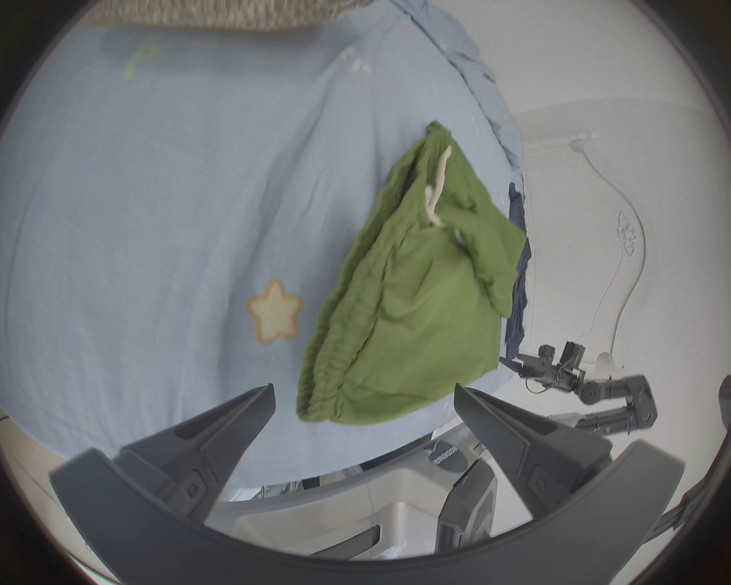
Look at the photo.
Judge whether the point at (428, 209) lies more than 40 cm away from the camera. Answer in JSON. Answer: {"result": false}
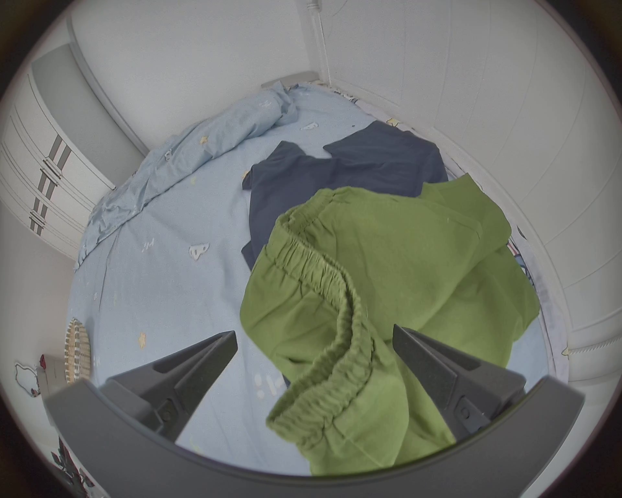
Judge whether the point at (434, 351) lies more than 2.3 cm away from the camera. Answer in JSON. Answer: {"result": true}
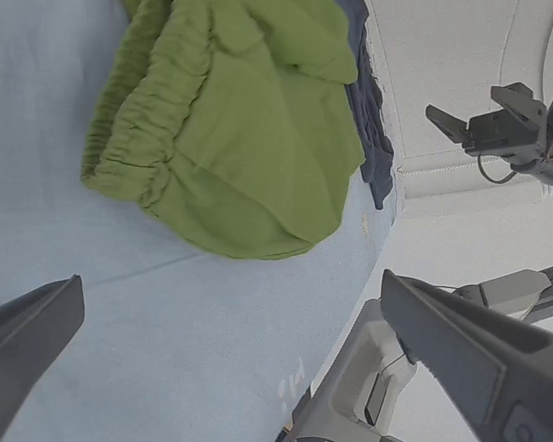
Judge whether the point at (338, 394) lies more than 20 cm away from the camera. Answer in JSON. Answer: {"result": true}
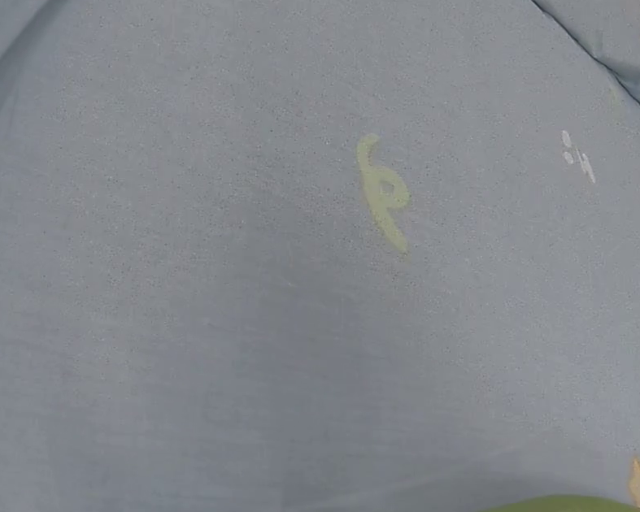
Judge whether the point at (385, 188) lies more than 10 cm away from the camera. Answer in JSON. Answer: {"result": true}
